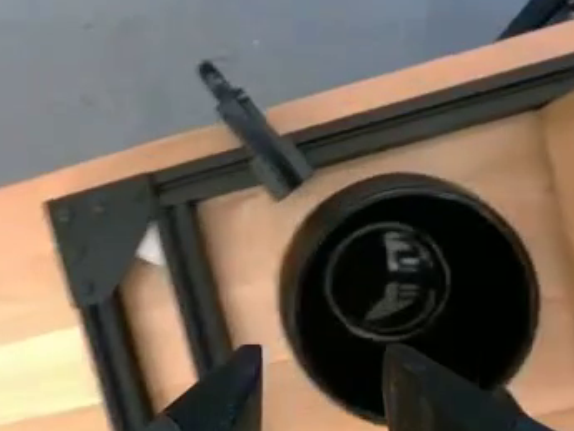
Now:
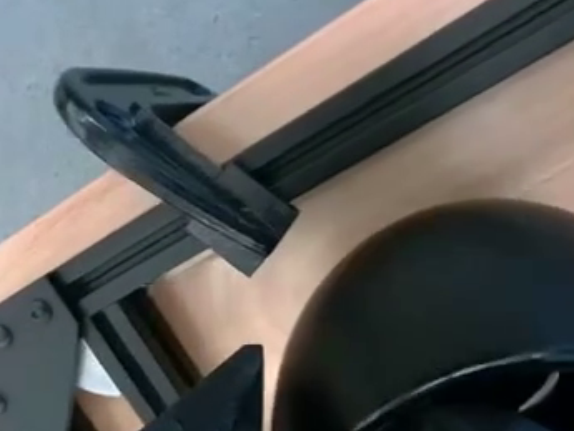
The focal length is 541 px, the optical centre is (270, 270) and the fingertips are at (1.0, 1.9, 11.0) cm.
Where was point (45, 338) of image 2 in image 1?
[128, 215]
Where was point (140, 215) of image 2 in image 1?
[222, 152]
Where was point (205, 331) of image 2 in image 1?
[226, 245]
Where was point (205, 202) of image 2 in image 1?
[266, 151]
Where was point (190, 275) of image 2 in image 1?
[227, 206]
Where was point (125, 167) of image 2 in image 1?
[231, 116]
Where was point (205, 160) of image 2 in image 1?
[271, 130]
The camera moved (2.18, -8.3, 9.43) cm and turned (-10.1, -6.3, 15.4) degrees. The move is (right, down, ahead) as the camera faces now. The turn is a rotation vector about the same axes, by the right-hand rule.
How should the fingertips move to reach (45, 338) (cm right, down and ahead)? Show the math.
In image 1: (128, 215)
Lens distortion: small
Corrected for the turn = (128, 215) rotated by (10.1, 6.3, -15.4) degrees = (164, 152)
Disparity in y = 152 − 338 = -186 px
Pixels from centre = 152 − 270 = -118 px
Depth = (focal length × move down − pixels from centre × move ahead) ÷ disparity = (541 × (-8.3) − (-118) × 9.43) ÷ (-186) = (-4490.3 − (-1112.74)) ÷ (-186) = -3377.56 ÷ (-186) = 18.2 cm
Right of the camera = (x − centre x) × depth ÷ focal length = (45 − 270) × 18.2 ÷ 541 = -7.6 cm
Down from the camera = (y − centre y) × depth ÷ focal length = (338 − 270) × 18.2 ÷ 541 = 2.3 cm
Offset = (right, down, depth) − fingertips = (-7.6, 2.3, 18.2) − (1.0, 1.9, 11.0) = (-8.6, 0.4, 7.2) cm
Is that point where the fingertips would close? no
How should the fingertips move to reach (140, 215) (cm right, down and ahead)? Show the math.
In image 1: (222, 152)
Lens distortion: small
Corrected for the turn = (222, 152) rotated by (10.1, 6.3, -15.4) degrees = (236, 59)
Disparity in y = 59 − 215 = -156 px
Pixels from centre = 59 − 270 = -211 px
Depth = (focal length × move down − pixels from centre × move ahead) ÷ disparity = (541 × (-8.3) − (-211) × 9.43) ÷ (-156) = (-4490.3 − (-1989.73)) ÷ (-156) = -2500.57 ÷ (-156) = 16.0 cm
Right of the camera = (x − centre x) × depth ÷ focal length = (140 − 270) × 16.0 ÷ 541 = -3.8 cm
Down from the camera = (y − centre y) × depth ÷ focal length = (215 − 270) × 16.0 ÷ 541 = -1.6 cm
Offset = (right, down, depth) − fingertips = (-3.8, -1.6, 16.0) − (1.0, 1.9, 11.0) = (-4.8, -3.5, 5.0) cm
Is that point where the fingertips would close? no
